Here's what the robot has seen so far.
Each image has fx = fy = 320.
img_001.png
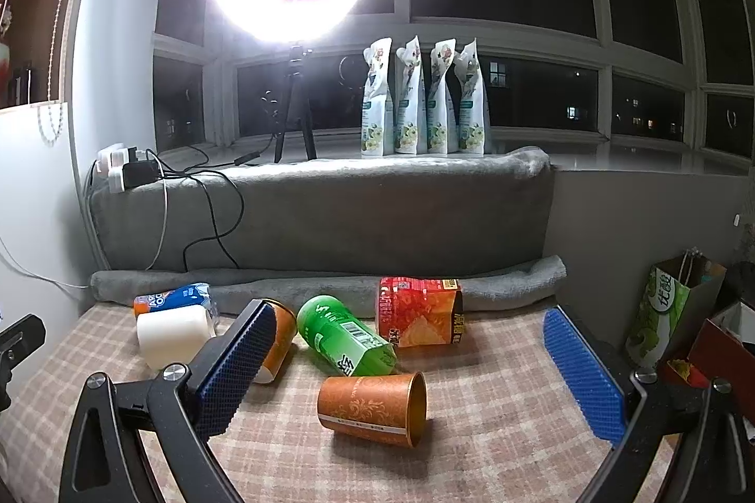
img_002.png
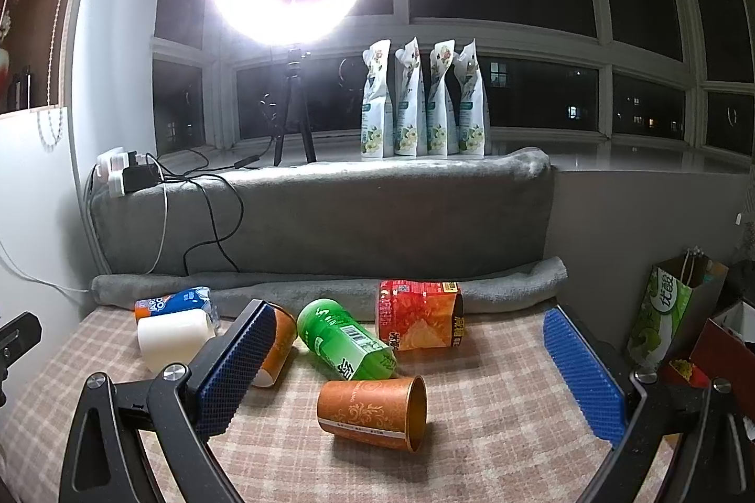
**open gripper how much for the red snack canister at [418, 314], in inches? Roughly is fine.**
about 4 inches

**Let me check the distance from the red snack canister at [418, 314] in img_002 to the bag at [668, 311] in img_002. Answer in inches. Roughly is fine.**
about 21 inches

